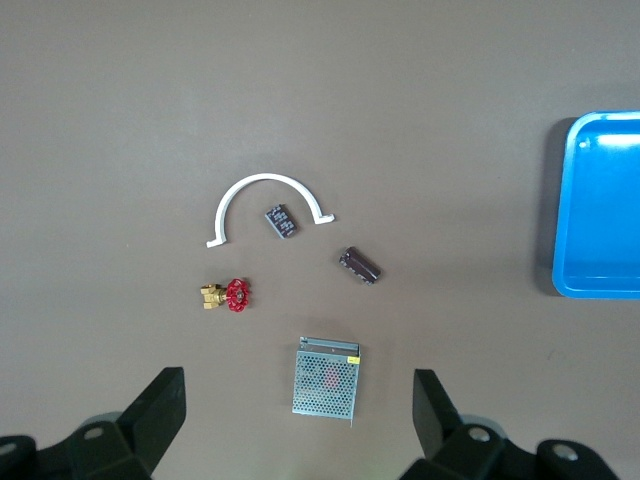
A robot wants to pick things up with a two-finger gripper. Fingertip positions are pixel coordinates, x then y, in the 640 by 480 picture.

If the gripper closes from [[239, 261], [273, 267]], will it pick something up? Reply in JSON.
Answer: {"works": false, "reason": "misses"}

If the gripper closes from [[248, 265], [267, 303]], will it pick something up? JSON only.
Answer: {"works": false, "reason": "misses"}

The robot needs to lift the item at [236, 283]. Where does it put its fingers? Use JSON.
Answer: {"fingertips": [[223, 289], [256, 296]]}

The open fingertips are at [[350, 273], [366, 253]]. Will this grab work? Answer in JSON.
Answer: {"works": true}

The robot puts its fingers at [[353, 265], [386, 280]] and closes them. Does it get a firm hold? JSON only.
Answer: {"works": false, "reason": "finger_hits_object"}

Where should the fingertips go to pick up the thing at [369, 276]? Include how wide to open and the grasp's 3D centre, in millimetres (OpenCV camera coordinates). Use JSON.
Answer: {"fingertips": [[350, 275], [368, 253]], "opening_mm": 45, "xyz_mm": [57, 31, 605]}

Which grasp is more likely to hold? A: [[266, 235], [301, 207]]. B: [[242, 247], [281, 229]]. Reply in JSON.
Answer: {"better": "A", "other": "finger_hits_object"}

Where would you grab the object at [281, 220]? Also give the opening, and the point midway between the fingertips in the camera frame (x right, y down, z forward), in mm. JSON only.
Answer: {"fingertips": [[270, 229], [294, 211]], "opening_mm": 48, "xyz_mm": [-62, -37, 600]}

